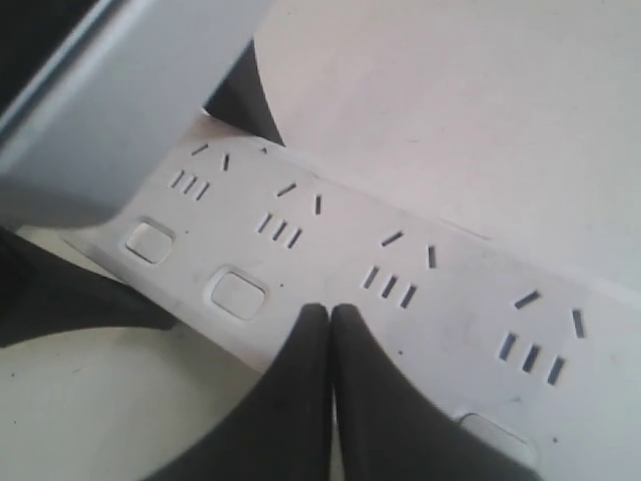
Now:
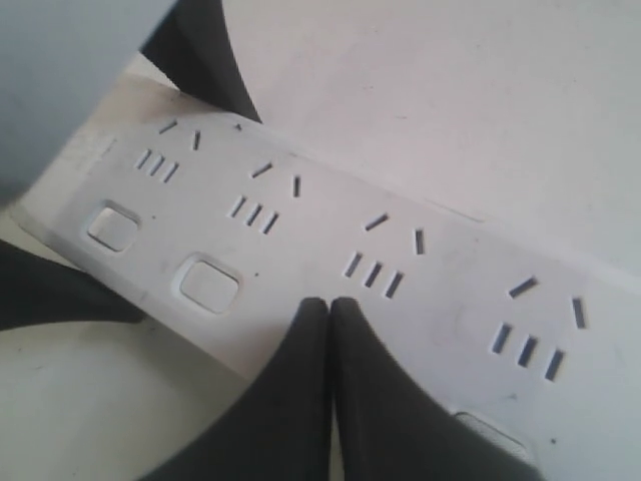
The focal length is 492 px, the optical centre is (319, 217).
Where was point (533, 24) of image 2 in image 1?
[528, 82]
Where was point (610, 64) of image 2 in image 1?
[598, 119]
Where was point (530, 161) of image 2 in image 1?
[526, 208]
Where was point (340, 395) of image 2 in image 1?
on the gripper
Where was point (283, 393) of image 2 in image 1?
on the gripper
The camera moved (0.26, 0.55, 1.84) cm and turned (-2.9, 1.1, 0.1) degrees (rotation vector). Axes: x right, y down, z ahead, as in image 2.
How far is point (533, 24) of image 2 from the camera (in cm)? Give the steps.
Match in image 1: (528, 82)
Lens distortion: small
Corrected for the turn = (528, 82) rotated by (2.9, -1.1, -0.1) degrees = (520, 56)
Parallax in y = 56 − 24 = 32 px
Pixels from centre = 56 − 217 = -161 px
Depth = (focal length × move down − pixels from centre × move ahead) ÷ parallax = (492 × 0.55 − (-161) × 1.84) ÷ 32 = (270.6 − (-296.24)) ÷ 32 = 566.84 ÷ 32 = 17.7 cm
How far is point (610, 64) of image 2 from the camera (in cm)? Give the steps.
Match in image 1: (598, 119)
Lens distortion: small
Corrected for the turn = (598, 119) rotated by (2.9, -1.1, -0.1) degrees = (589, 94)
Parallax in y = 94 − 64 = 30 px
Pixels from centre = 94 − 217 = -123 px
Depth = (focal length × move down − pixels from centre × move ahead) ÷ parallax = (492 × 0.55 − (-123) × 1.84) ÷ 30 = (270.6 − (-226.32)) ÷ 30 = 496.92 ÷ 30 = 16.6 cm
